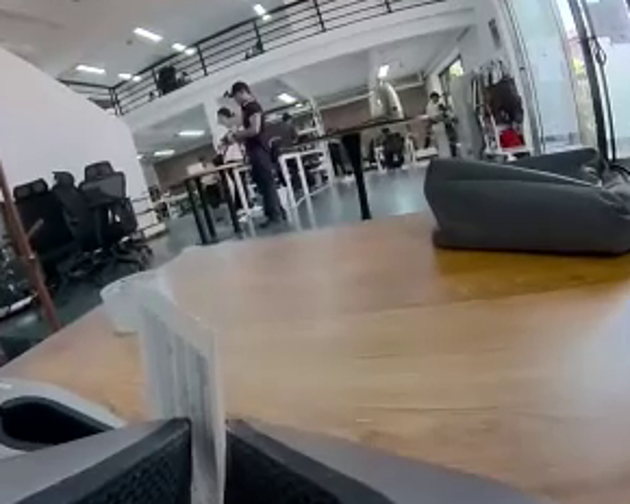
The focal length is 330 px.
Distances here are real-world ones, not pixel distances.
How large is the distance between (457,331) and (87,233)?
3.258 m

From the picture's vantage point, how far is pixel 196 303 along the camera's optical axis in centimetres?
48.8

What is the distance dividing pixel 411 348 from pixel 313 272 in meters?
0.259

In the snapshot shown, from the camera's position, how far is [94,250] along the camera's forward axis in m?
2.761

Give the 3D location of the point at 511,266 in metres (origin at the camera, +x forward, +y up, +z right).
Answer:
(0.431, -0.017, 0.260)

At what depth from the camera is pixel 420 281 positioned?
1.439ft

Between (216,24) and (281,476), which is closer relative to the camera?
(281,476)

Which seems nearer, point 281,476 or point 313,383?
point 281,476

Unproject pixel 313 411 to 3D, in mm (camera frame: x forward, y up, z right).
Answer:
(239, -120, 4)

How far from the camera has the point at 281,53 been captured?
5426 millimetres

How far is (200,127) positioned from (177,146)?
60.2 centimetres

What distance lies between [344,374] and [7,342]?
8.027 feet

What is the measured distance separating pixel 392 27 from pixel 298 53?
1717mm

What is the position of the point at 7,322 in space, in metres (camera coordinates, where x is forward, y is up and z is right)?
(1.843, -0.593, -2.421)

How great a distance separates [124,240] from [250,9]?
5.007 m

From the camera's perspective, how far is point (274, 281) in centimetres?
53.1

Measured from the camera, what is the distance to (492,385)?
9.38 inches

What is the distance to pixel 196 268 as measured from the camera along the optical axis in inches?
27.05

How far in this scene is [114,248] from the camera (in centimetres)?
299.5

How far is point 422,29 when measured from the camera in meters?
5.335

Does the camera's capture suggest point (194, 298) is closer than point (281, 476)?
No

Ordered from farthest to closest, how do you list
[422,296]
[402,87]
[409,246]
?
[402,87]
[409,246]
[422,296]

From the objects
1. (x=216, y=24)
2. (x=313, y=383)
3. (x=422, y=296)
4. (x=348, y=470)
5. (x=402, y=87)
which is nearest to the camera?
(x=348, y=470)
